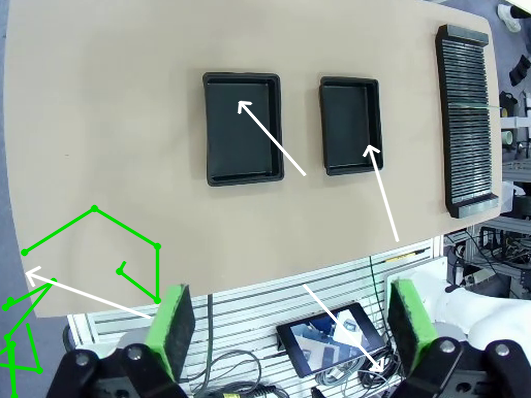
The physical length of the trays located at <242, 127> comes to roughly 19.1cm.
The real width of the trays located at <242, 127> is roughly 13.0cm.
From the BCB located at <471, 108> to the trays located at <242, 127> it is 61.1cm.
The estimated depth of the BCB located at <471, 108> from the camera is 88.5cm.
